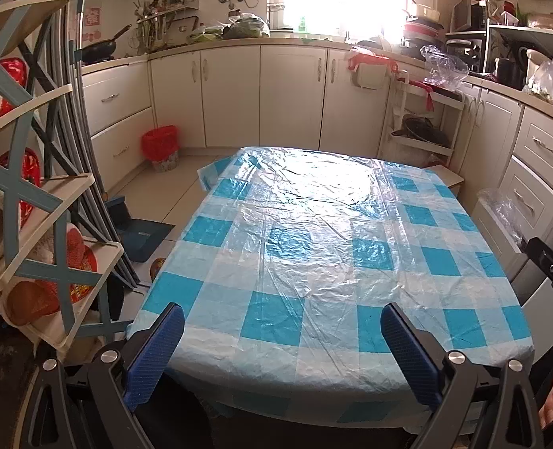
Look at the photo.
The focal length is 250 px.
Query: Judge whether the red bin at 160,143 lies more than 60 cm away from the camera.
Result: Yes
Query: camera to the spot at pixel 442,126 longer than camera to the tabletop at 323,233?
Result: Yes
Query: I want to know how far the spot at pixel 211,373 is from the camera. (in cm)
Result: Looks like 18.0 cm.
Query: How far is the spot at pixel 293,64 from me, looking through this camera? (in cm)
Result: The spot at pixel 293,64 sits about 114.5 cm away.
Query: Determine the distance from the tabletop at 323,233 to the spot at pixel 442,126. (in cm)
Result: roughly 133.7 cm
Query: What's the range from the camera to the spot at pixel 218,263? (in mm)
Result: 282 mm from the camera.
